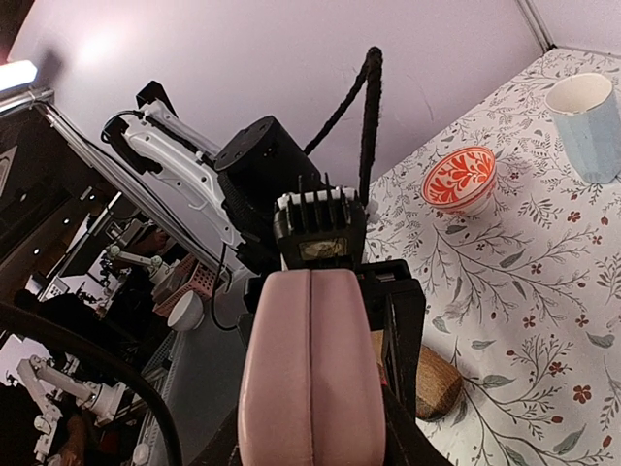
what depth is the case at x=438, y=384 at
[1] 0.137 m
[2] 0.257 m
2
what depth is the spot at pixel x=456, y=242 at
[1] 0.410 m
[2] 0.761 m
1
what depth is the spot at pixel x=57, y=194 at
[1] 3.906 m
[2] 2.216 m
1
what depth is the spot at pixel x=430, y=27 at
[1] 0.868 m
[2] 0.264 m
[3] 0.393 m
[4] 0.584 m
4
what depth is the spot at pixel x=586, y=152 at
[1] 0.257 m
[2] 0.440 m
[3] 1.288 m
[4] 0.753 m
1
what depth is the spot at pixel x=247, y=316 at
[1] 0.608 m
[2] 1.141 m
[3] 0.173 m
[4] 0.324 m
3
